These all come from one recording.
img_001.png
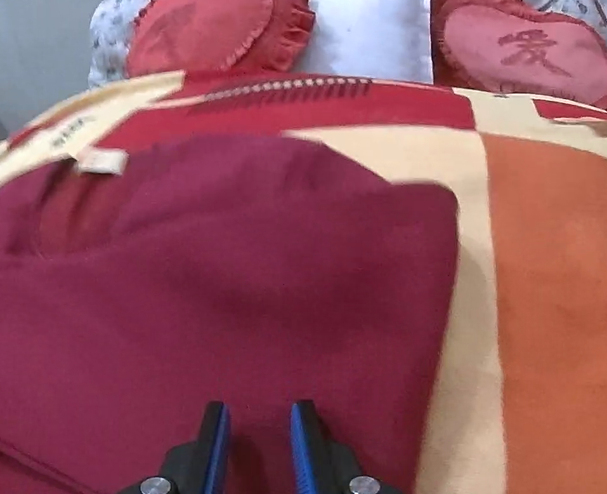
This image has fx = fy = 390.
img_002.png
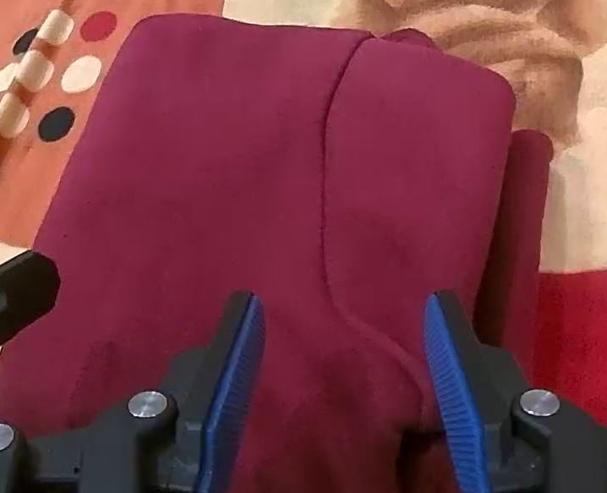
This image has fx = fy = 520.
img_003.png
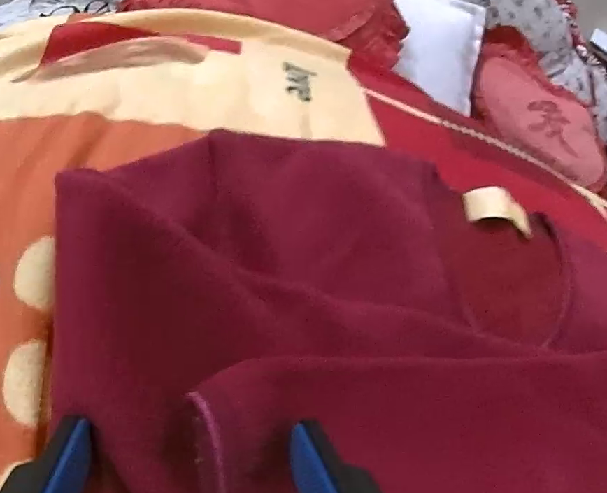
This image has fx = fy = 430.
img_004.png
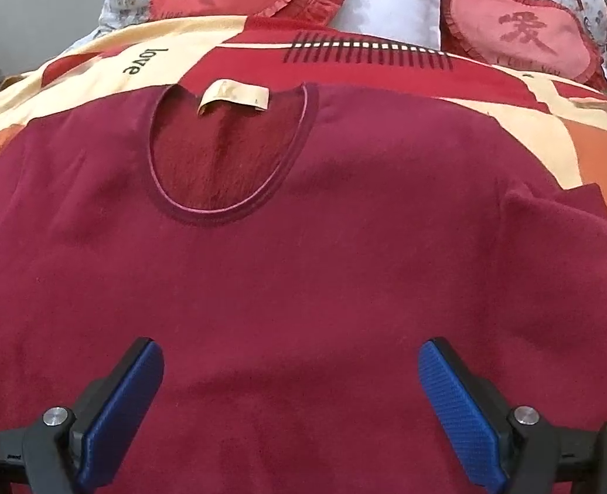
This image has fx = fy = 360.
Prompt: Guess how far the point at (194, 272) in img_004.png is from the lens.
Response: It's 16.6cm away.

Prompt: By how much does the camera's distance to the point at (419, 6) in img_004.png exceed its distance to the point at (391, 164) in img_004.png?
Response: I'd say 38.1cm.

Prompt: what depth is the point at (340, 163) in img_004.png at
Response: It's 18.1cm away.

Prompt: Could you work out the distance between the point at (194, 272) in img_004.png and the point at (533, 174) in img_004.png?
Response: Roughly 18.8cm in a straight line.

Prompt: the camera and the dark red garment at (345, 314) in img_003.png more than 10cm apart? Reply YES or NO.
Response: YES

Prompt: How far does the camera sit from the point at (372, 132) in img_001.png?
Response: Approximately 23.0cm.

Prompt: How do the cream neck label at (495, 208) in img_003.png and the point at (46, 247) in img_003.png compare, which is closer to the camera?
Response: The point at (46, 247) in img_003.png is nearer the lens.

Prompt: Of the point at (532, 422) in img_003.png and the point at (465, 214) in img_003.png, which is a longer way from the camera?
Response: It's the point at (465, 214) in img_003.png.

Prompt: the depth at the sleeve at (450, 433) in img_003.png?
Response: Its depth is about 14.9cm.

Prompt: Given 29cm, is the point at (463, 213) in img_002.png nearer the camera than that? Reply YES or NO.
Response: YES

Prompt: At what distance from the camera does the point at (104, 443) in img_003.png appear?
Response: Depth: 9.9cm.

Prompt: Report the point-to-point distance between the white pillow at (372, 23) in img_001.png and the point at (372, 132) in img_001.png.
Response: approx 48.7cm

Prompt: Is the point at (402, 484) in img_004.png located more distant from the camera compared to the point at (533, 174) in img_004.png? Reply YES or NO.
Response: NO

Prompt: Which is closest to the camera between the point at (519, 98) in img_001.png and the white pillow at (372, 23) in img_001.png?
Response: The point at (519, 98) in img_001.png is closer.

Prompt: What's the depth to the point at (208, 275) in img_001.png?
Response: Somewhere near 15.4cm.

